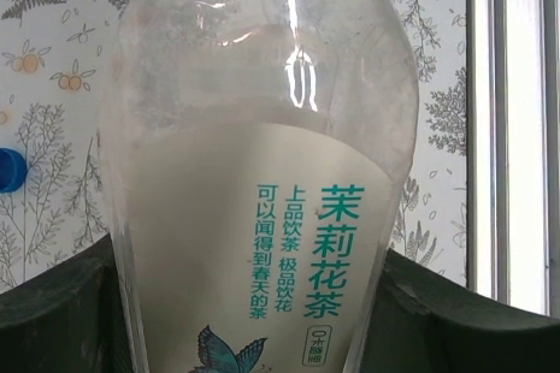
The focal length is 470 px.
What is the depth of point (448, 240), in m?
0.284
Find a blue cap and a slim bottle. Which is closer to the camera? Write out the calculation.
Blue cap: at (1, 169), depth ≈ 31.8 cm
Slim bottle: at (259, 102), depth ≈ 6.9 cm
Depths: 6.9 < 31.8
Closer: slim bottle
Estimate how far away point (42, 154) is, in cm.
32.1
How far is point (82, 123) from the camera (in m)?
0.319
